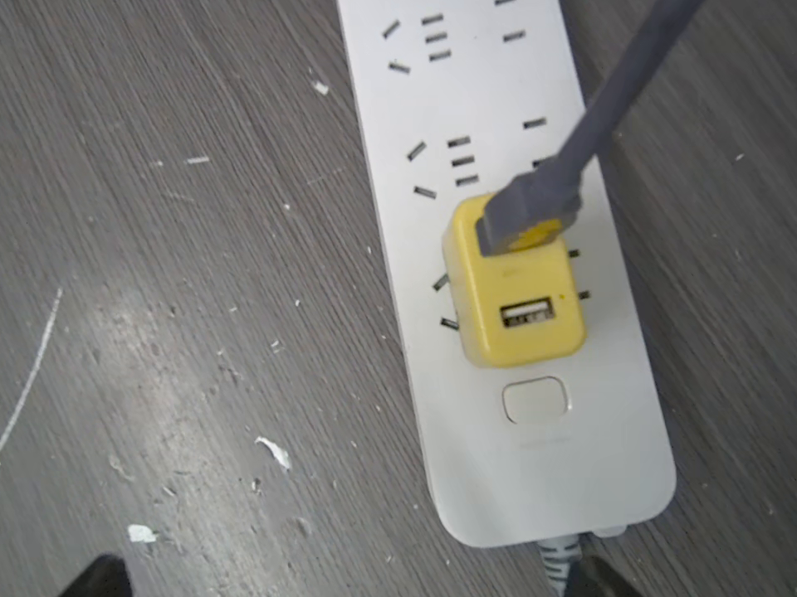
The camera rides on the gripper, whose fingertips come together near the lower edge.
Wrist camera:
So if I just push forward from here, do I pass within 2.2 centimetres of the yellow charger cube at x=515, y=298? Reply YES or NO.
NO
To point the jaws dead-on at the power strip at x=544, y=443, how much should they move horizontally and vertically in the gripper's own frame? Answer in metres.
right by 0.055 metres / down by 0.032 metres
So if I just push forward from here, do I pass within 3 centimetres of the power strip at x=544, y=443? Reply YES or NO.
NO
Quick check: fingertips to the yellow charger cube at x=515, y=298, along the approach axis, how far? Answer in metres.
0.051 metres
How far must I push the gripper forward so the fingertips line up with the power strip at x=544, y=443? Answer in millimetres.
65 millimetres
